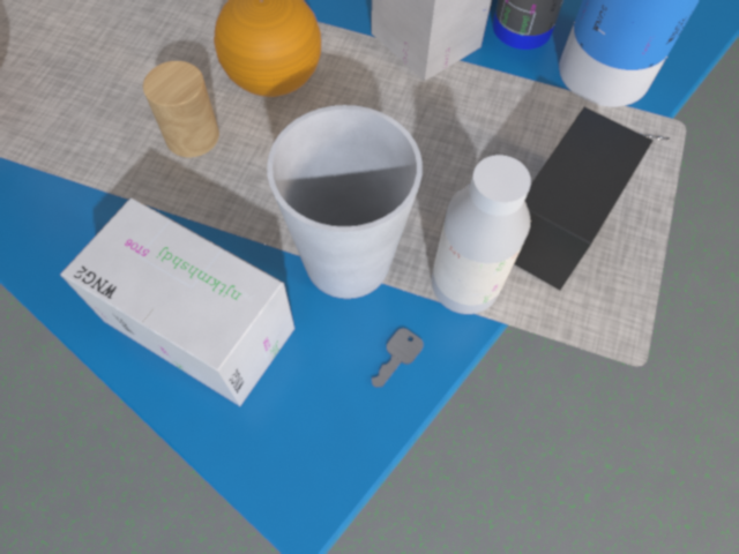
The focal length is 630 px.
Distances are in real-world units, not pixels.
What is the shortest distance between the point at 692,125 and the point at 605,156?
4.037 ft

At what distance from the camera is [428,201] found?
1.544ft

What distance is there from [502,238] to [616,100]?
238mm

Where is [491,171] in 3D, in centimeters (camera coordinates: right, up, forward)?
(6.4, 5.6, 33.2)

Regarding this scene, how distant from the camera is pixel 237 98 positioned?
51.2cm

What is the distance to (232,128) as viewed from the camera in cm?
49.8

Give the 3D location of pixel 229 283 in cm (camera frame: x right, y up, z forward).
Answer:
(-8.0, -0.4, 35.9)

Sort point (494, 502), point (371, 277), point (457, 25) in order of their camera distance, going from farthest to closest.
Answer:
point (494, 502)
point (457, 25)
point (371, 277)

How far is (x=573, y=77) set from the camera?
512 mm

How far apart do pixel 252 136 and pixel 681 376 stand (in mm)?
1010

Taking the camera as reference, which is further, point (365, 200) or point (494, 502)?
point (494, 502)

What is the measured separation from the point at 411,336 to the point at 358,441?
7.7 centimetres

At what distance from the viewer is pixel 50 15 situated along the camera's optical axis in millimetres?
550

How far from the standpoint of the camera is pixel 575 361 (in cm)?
119.2

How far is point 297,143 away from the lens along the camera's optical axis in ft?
1.216

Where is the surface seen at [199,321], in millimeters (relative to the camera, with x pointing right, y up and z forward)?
(-94, -25, 348)

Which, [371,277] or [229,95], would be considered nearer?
[371,277]

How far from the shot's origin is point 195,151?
0.479 meters

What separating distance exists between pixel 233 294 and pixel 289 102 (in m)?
0.218

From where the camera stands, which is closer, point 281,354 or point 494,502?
point 281,354

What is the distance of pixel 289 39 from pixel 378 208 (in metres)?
0.143

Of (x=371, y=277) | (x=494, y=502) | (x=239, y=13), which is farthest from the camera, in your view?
(x=494, y=502)

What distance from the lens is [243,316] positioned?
0.350 meters
